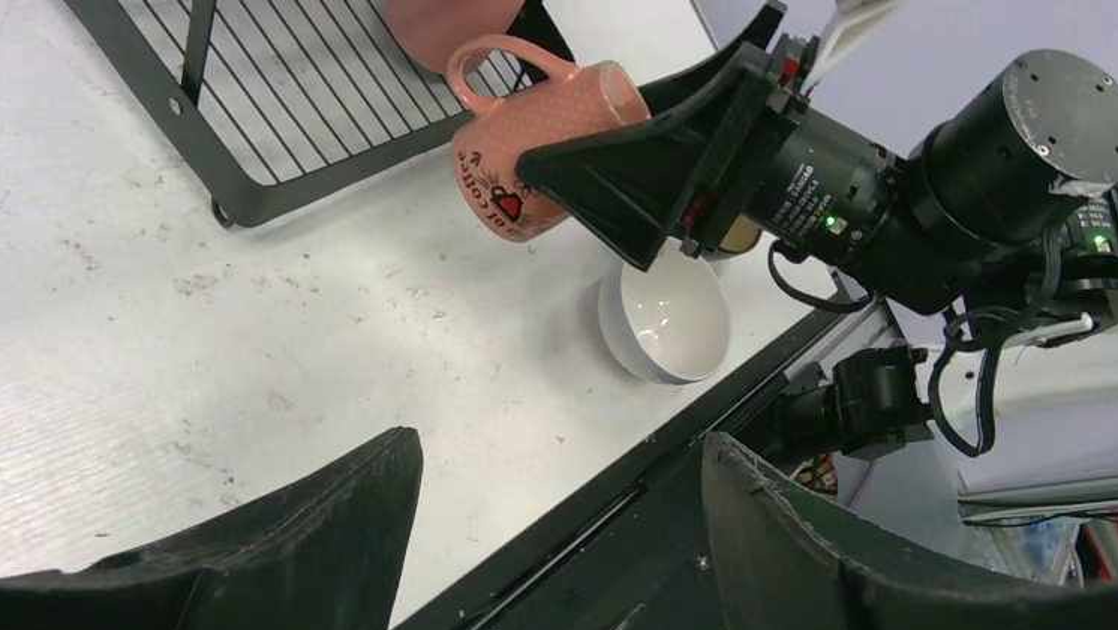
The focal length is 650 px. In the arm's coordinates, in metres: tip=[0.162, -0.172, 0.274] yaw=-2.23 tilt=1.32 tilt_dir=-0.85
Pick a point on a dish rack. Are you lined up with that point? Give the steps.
Dish rack: pixel (288, 98)
Where the gripper would land if it went straight down: (277, 541)
Error right in the image ≈ -0.045 m
Error up in the image ≈ 0.278 m
Image right, in the arm's axes = (cos(yaw), sin(yaw)) = (cos(-2.23), sin(-2.23)) = (-0.612, -0.790)
Image up, in the arm's axes = (-sin(yaw), cos(yaw)) = (0.790, -0.612)
Move = error right × image right + error up × image up = -0.045 × (-0.612, -0.790) + 0.278 × (0.790, -0.612) = (0.247, -0.135) m
Target = tip + move = (0.162, -0.172) + (0.247, -0.135) = (0.409, -0.307) m
Length of the move = √(0.247² + (-0.135)²) = 0.281 m
Lined up (within 0.02 m)? 0.281 ≥ 0.02, so no
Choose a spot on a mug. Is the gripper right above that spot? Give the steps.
Mug: pixel (588, 101)
Where the gripper would land if it went straight down: (277, 541)
Error right in the image ≈ 0.054 m
Error up in the image ≈ 0.182 m
Image right, in the arm's axes = (cos(yaw), sin(yaw)) = (cos(-2.23), sin(-2.23)) = (-0.612, -0.790)
Image up, in the arm's axes = (-sin(yaw), cos(yaw)) = (0.790, -0.612)
Move = error right × image right + error up × image up = 0.054 × (-0.612, -0.790) + 0.182 × (0.790, -0.612) = (0.111, -0.154) m
Target = tip + move = (0.162, -0.172) + (0.111, -0.154) = (0.273, -0.326) m
Length of the move = √(0.111² + (-0.154)²) = 0.190 m
Lined up (within 0.02 m)? 0.190 ≥ 0.02, so no
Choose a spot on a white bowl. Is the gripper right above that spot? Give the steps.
White bowl: pixel (663, 306)
Where the gripper would land if it went straight down: (277, 541)
Error right in the image ≈ 0.261 m
Error up in the image ≈ 0.211 m
Image right, in the arm's axes = (cos(yaw), sin(yaw)) = (cos(-2.23), sin(-2.23)) = (-0.612, -0.790)
Image up, in the arm's axes = (-sin(yaw), cos(yaw)) = (0.790, -0.612)
Move = error right × image right + error up × image up = 0.261 × (-0.612, -0.790) + 0.211 × (0.790, -0.612) = (0.007, -0.335) m
Target = tip + move = (0.162, -0.172) + (0.007, -0.335) = (0.169, -0.507) m
Length of the move = √(0.007² + (-0.335)²) = 0.335 m
Lined up (within 0.02 m)? 0.335 ≥ 0.02, so no
